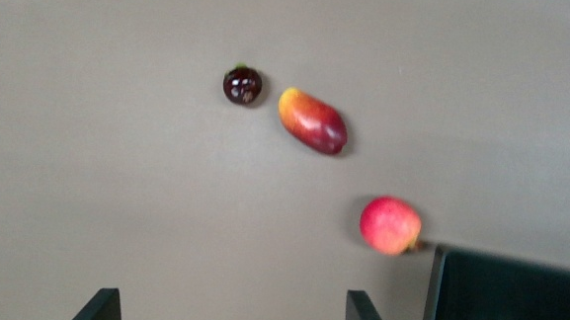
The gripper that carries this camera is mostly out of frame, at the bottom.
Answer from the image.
sideways offset the apple @ (388,222) vs gripper
(Unit: metres) Format: JSON Use signs: + is left. Answer: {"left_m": -0.179}
Still short of the apple @ (388,222) after the jaws advance 0.1 metres straight ahead? Format: JSON Answer: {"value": true}
